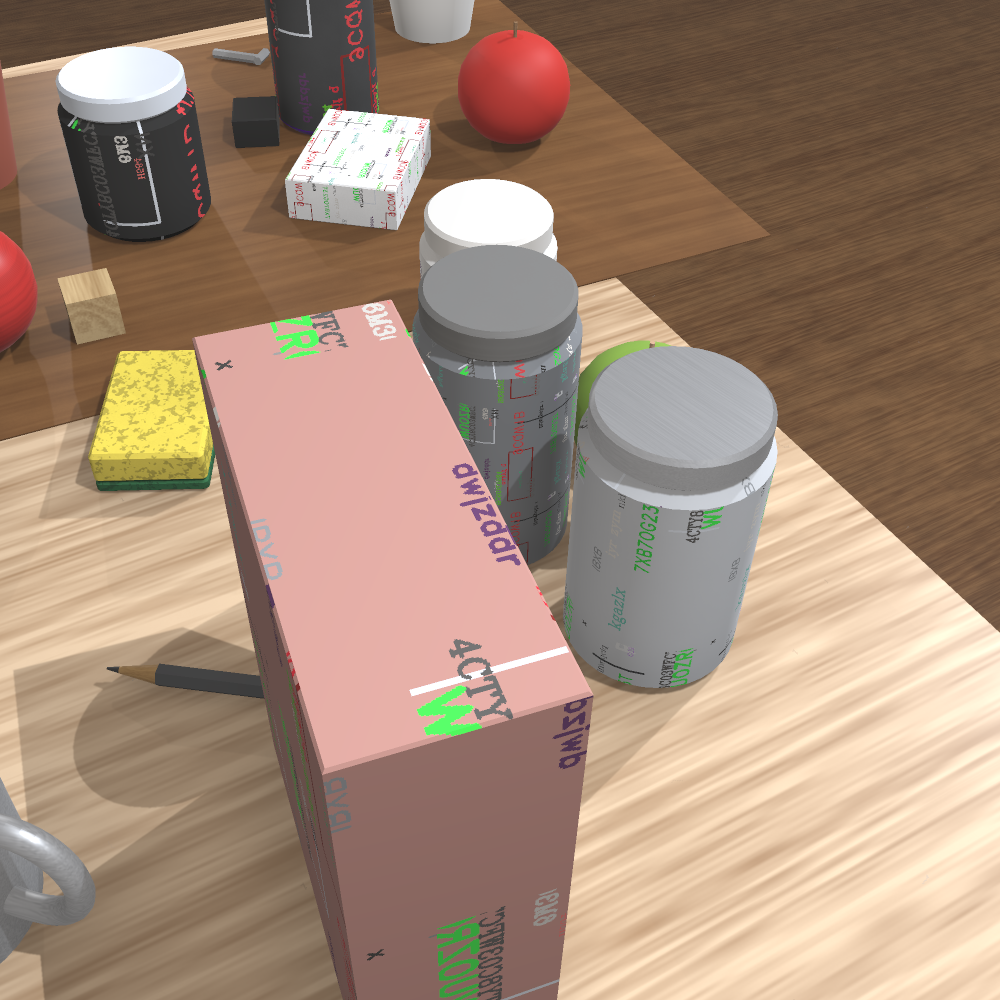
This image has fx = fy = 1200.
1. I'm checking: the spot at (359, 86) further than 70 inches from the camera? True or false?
false
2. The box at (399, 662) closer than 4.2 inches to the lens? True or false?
false
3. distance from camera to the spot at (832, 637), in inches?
Its depth is about 21.3 inches.
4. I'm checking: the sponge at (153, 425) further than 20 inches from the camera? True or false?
true
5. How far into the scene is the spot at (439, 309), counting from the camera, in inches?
Around 18.8 inches.
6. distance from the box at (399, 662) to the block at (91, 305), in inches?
About 18.8 inches apart.
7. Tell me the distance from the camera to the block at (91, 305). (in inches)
The block at (91, 305) sits about 26.4 inches away.
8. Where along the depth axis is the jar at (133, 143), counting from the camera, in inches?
I'd say 27.9 inches.
